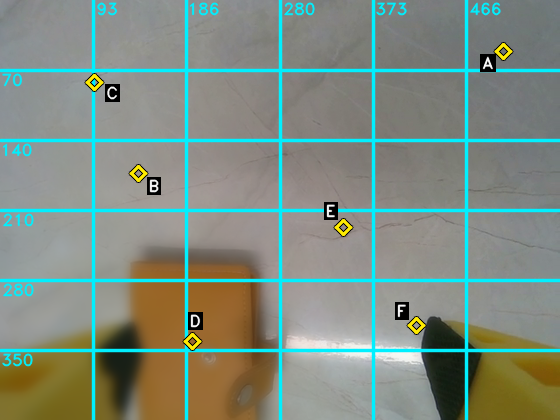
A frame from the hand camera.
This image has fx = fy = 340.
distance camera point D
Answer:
Approximately 7.7 inches.
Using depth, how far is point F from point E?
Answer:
Roughly 2.5 inches.
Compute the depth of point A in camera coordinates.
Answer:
Depth: 6.2 inches.
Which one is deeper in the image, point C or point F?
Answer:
point C
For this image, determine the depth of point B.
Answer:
Approximately 8.3 inches.
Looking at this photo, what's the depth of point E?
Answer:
Around 7.2 inches.
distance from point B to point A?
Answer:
My estimate is 8.0 inches.
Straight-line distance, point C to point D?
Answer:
I'd say 6.6 inches.
